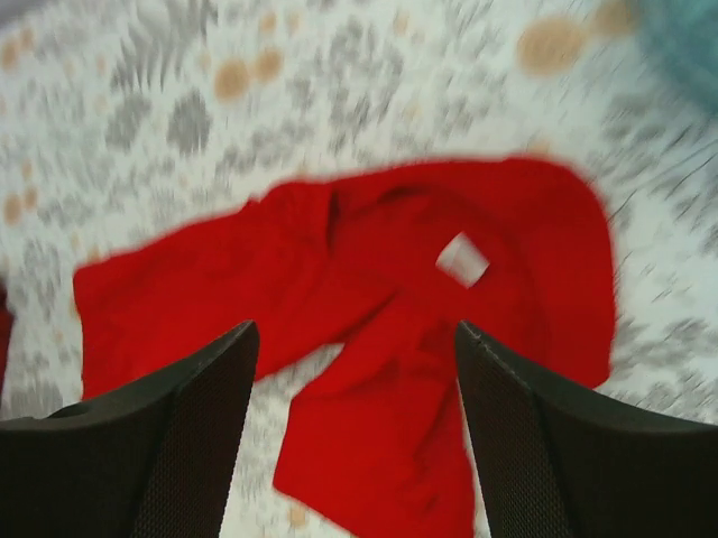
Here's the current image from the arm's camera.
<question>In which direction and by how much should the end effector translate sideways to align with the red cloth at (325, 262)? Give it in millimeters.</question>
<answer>Left 25 mm</answer>
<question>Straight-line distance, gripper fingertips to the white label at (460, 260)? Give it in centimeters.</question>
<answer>Approximately 14.1 cm</answer>
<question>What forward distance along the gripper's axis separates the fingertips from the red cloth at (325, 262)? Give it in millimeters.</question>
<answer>Approximately 142 mm</answer>
